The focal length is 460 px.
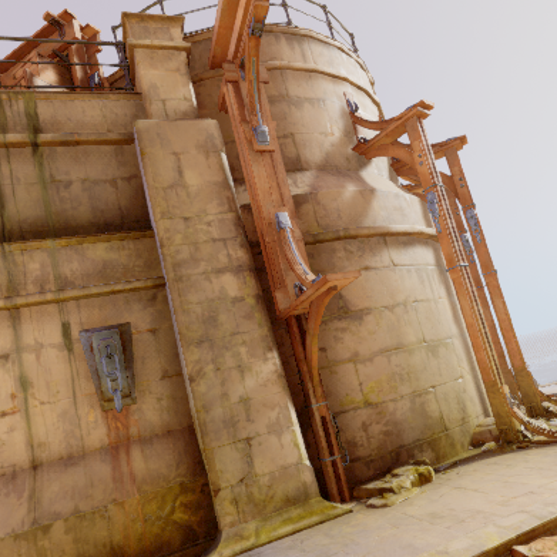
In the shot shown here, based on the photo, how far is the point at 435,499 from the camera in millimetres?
4348

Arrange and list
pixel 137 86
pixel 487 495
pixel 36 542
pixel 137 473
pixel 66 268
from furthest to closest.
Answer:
pixel 137 86 > pixel 66 268 > pixel 137 473 > pixel 36 542 > pixel 487 495

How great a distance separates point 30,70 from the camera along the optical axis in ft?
23.6

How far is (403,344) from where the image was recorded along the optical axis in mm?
6143

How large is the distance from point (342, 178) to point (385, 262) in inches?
57.7

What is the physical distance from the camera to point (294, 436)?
5.06 m

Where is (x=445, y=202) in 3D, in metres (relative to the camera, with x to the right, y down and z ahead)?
(2.43, -1.08, 6.54)

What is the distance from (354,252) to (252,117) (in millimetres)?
2179

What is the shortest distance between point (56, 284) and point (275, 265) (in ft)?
8.36

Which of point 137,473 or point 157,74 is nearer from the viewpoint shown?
point 137,473

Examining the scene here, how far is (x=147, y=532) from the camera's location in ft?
15.0

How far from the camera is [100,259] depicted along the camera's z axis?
573cm

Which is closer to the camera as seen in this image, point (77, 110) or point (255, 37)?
point (255, 37)

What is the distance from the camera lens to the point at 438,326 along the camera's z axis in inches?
260

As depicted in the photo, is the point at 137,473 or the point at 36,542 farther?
the point at 137,473

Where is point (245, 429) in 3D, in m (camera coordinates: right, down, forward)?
(-0.35, 1.68, 4.97)

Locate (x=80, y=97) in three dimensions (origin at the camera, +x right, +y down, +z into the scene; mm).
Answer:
(-2608, -2380, 6514)

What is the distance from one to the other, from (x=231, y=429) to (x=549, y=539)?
3.13m

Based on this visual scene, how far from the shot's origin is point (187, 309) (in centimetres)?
539

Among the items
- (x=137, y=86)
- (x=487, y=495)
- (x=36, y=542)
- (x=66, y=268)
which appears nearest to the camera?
(x=487, y=495)

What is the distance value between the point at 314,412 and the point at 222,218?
270 centimetres

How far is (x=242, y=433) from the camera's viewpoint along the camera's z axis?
4946 millimetres

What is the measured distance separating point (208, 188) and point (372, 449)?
156 inches
